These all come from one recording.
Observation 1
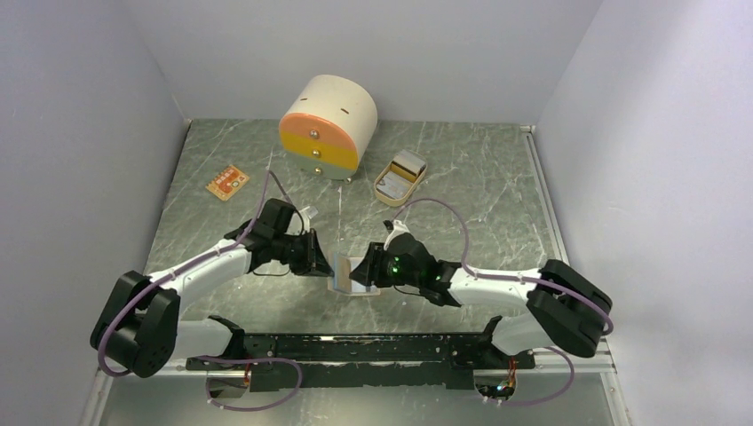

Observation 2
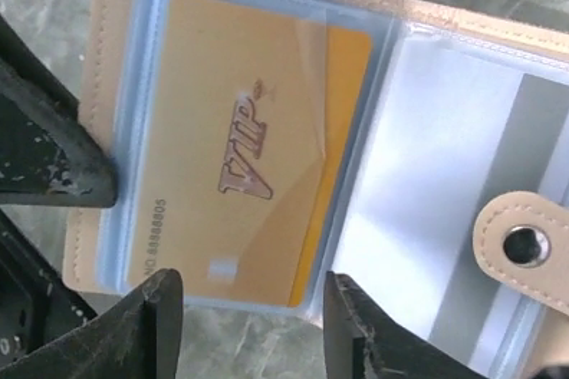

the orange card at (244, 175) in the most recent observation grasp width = 2.2 inches.
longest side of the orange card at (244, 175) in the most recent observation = 3.3 inches.
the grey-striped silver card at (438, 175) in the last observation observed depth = 6.8 inches.
